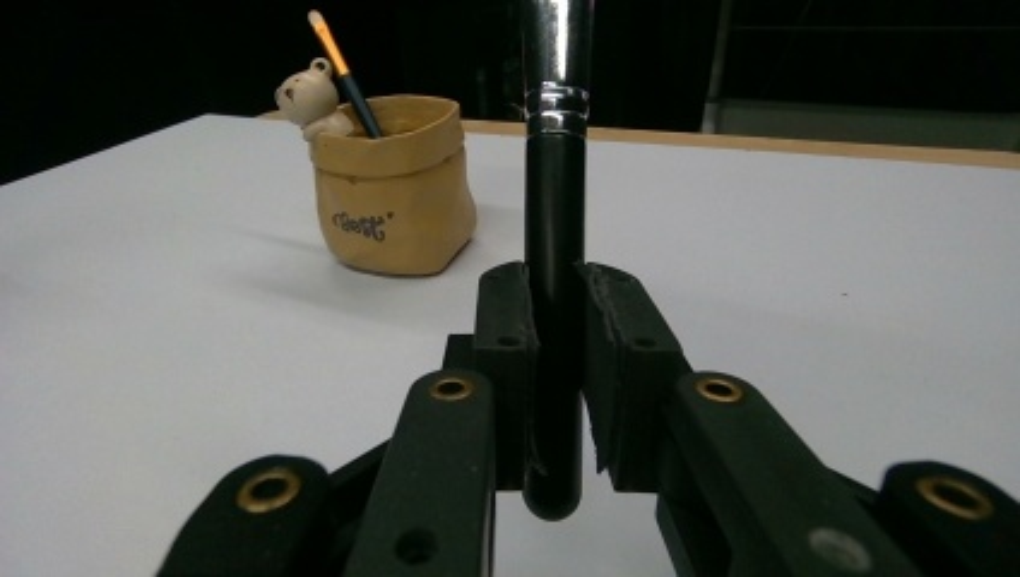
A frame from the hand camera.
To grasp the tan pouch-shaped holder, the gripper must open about 3.1 in.
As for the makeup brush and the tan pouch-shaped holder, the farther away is the tan pouch-shaped holder.
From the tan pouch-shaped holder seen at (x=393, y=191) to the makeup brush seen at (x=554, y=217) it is 6.8 in.
